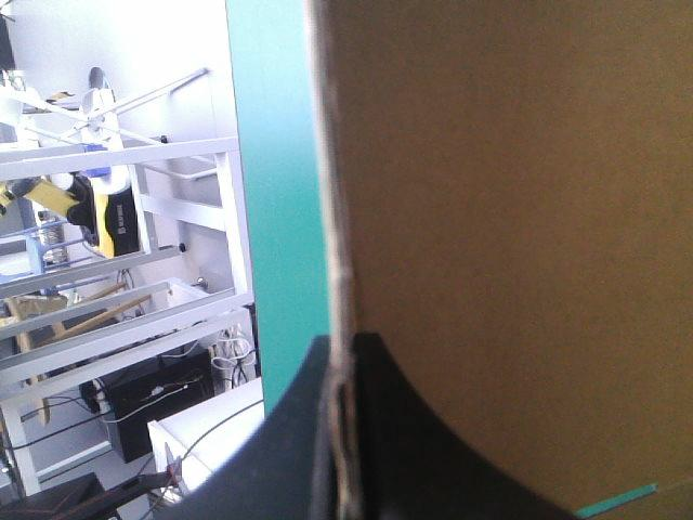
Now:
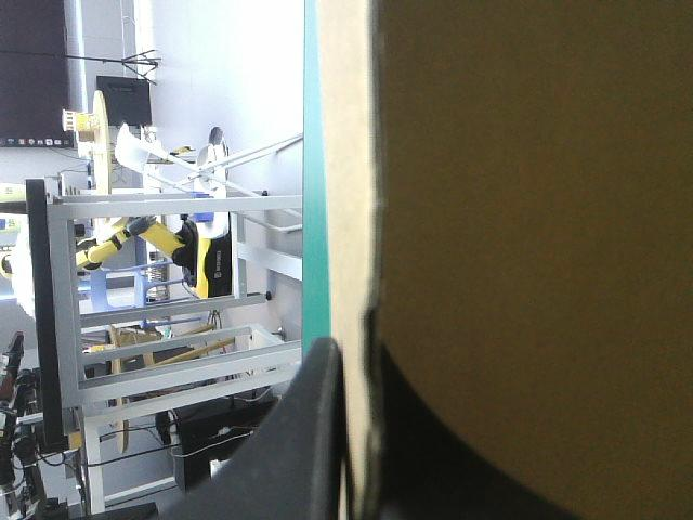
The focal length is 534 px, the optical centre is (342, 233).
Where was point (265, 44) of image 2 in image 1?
out of view
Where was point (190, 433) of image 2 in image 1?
[120, 398]
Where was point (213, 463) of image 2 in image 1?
[152, 424]
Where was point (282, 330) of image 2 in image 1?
[202, 281]
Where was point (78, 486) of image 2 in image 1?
[5, 470]
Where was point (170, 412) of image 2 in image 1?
[95, 381]
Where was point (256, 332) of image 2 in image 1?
[174, 286]
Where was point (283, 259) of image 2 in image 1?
[194, 208]
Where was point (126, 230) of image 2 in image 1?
[8, 192]
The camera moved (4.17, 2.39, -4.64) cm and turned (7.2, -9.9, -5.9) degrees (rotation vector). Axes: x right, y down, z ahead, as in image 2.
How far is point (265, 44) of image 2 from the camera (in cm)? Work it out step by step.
In image 1: out of view, so can't triangulate
Depth ≈ 274.2 cm
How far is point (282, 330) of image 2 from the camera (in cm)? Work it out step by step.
In image 1: (202, 281)
Lens distortion: small
With the camera's turn undone = (202, 281) rotated by (-7.2, 9.9, 5.9) degrees = (288, 337)
Shift in y = 337 - 330 = 7 px, too small to triangulate
Depth ≈ 285.2 cm
